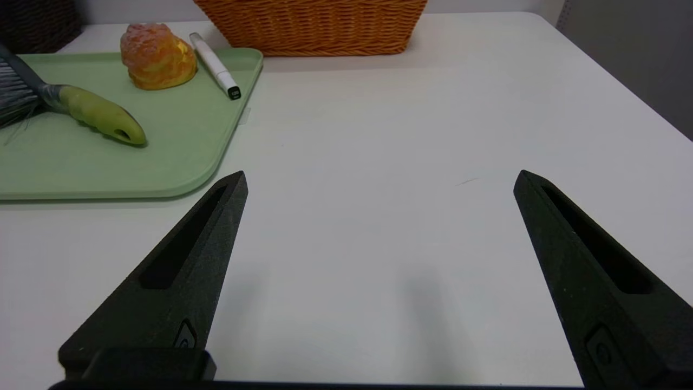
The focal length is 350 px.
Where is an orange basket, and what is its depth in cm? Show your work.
Pixel: (319, 25)
Edge pixels: (217, 28), (414, 28)
Span in pixels = 414 − 217 = 197 px
Real span ≈ 23.6 cm
Depth = focal length × real span ÷ span in pixels = 350 × 23.6 ÷ 197 = 41.9 cm
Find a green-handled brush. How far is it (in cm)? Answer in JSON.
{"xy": [86, 108], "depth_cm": 31.8}
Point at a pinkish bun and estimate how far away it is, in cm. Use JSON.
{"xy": [157, 54], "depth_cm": 37.0}
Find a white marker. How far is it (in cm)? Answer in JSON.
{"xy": [215, 65], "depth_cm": 38.8}
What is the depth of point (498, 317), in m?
0.192
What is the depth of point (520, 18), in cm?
53.2
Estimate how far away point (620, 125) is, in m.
0.318
